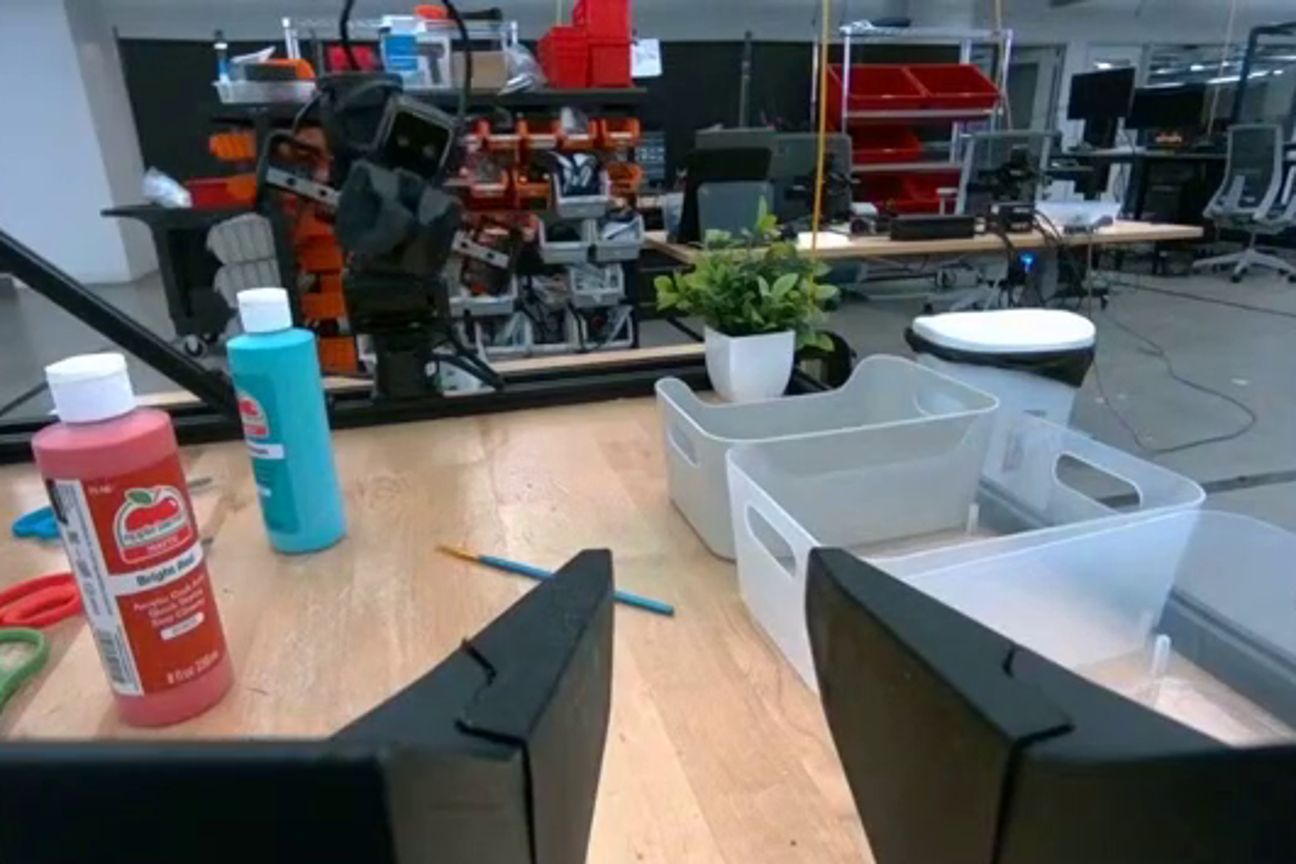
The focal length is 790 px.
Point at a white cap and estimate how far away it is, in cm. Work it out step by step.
Pixel: (86, 379)
Edge pixels: (82, 357), (98, 421)
Span in the image = √((98 - 82)² + (421 - 357)²) = 66 px
True span ≈ 2.7 cm
Depth = focal length × true span / span in the image = 790 × 2.7 / 66 = 32.3 cm
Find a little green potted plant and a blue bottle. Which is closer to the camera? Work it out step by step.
Little green potted plant: at (755, 291), depth ≈ 71.9 cm
Blue bottle: at (272, 355), depth ≈ 45.2 cm
Compare the depths: 45.2 < 71.9
Closer to the camera: blue bottle
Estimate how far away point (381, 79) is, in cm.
59.0
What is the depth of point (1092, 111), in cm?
459.6
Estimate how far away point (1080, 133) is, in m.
4.69
